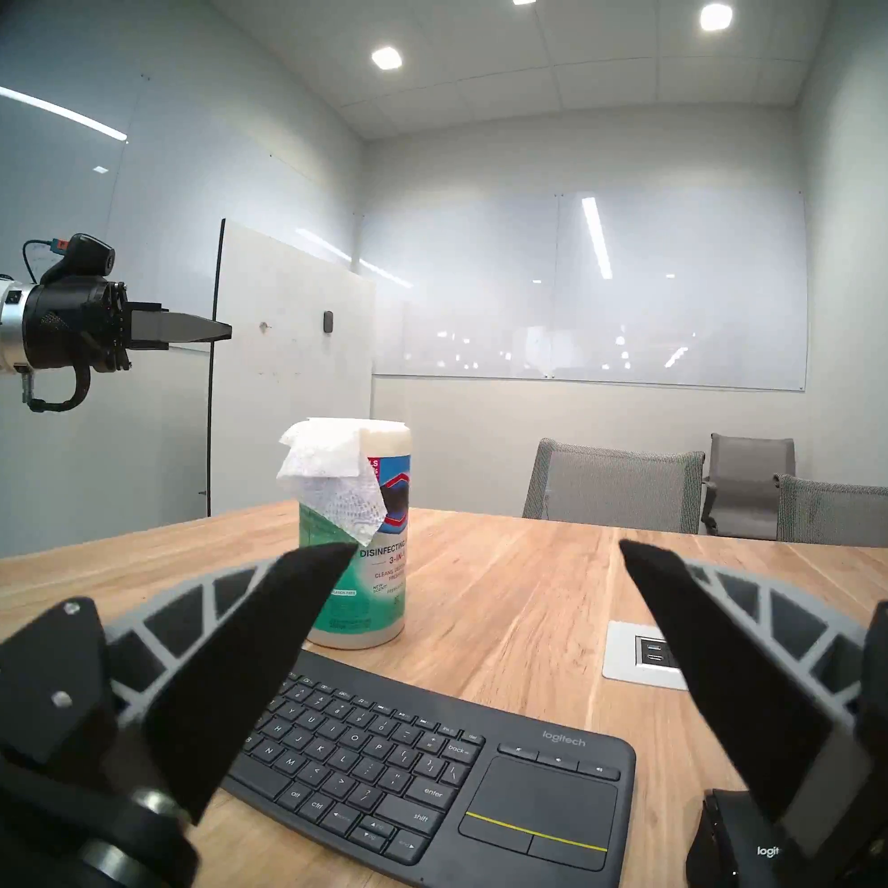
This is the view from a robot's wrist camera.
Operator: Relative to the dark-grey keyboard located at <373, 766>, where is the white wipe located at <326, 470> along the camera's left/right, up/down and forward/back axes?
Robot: 6.9 centimetres left, then 16.6 centimetres up, then 13.0 centimetres forward
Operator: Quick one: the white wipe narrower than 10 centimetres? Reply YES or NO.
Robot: YES
